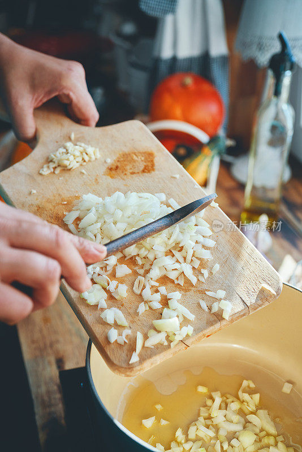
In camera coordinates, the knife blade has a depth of 64.1 cm.
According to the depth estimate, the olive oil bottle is 99.2 cm from the camera.
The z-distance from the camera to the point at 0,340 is 94.3 cm.
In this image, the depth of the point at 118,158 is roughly 75.8 cm.
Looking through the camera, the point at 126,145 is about 77.1 cm away.
